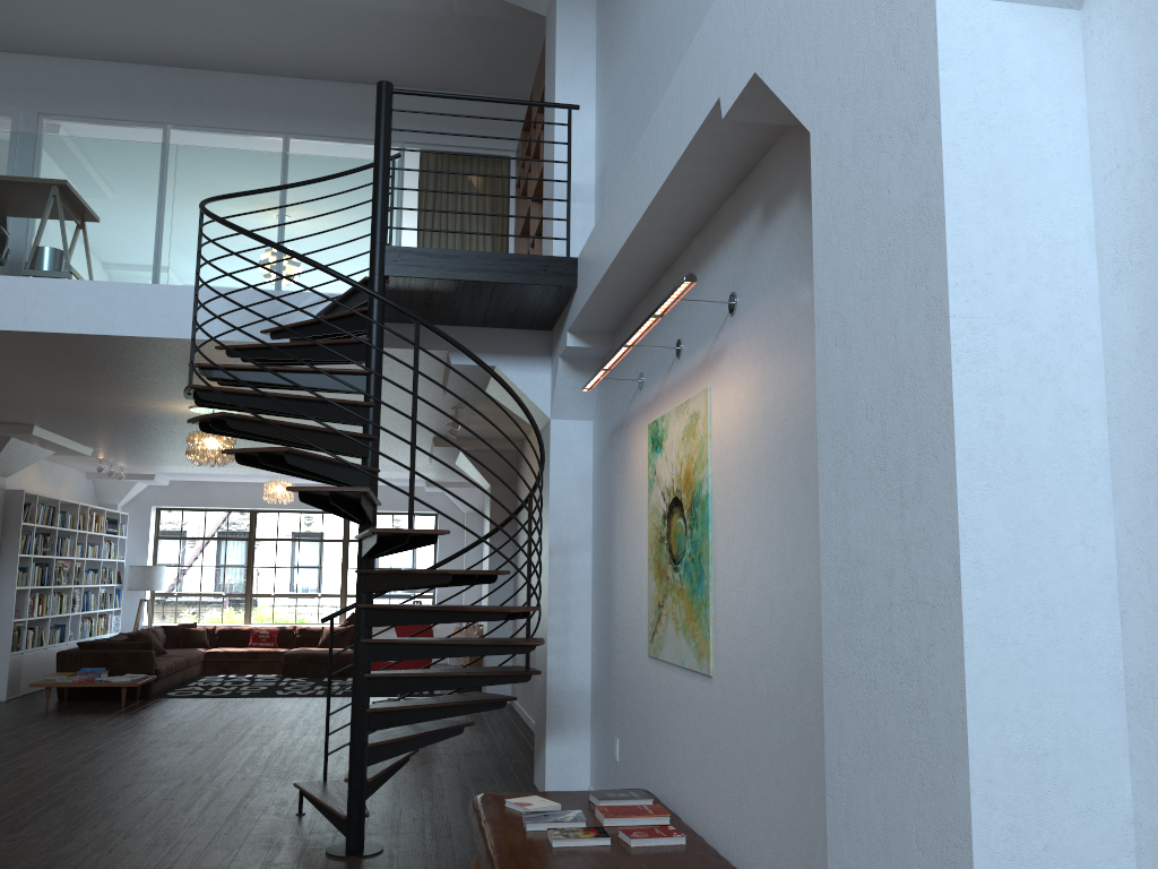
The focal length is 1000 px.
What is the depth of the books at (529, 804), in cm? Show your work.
Edge pixels: (505, 806), (559, 803)
Real span: about 23.5 cm
Span in the image = sqrt((559 - 505)^2 + (806 - 803)^2) = 54 px
Depth = focal length * real span / span in the image = 1000 * 23.5 / 54 = 435.2 cm
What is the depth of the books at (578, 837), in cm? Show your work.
Edge pixels: (548, 838), (609, 836)
Real span: about 23.8 cm
Span in the image = sqrt((609 - 548)^2 + (838 - 836)^2) = 61 px
Depth = focal length * real span / span in the image = 1000 * 23.8 / 61 = 390.2 cm
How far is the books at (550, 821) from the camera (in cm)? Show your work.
Edge pixels: (522, 822), (585, 817)
Real span: about 25.8 cm
Span in the image = sqrt((585 - 522)^2 + (822 - 817)^2) = 63 px
Depth = focal length * real span / span in the image = 1000 * 25.8 / 63 = 409.5 cm
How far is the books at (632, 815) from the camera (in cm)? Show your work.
Edge pixels: (595, 816), (670, 814)
Real span: about 31.4 cm
Span in the image = sqrt((670 - 595)^2 + (816 - 814)^2) = 75 px
Depth = focal length * real span / span in the image = 1000 * 31.4 / 75 = 418.7 cm
